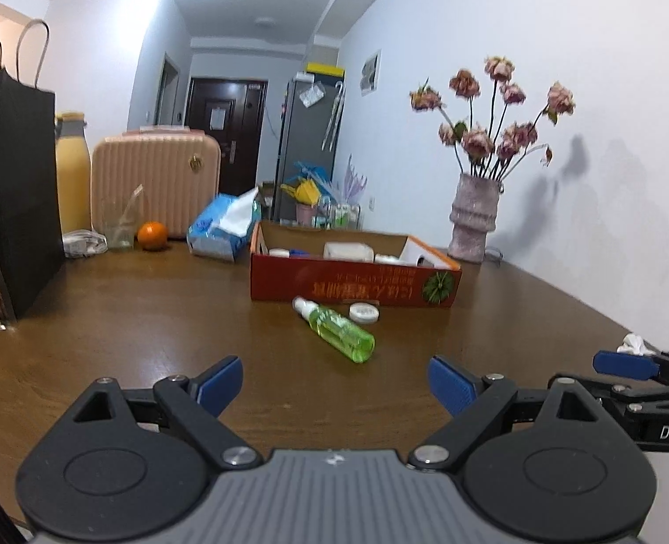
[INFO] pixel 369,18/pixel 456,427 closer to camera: pixel 456,427
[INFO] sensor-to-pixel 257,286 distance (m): 0.44
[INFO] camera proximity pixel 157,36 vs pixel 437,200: pixel 437,200
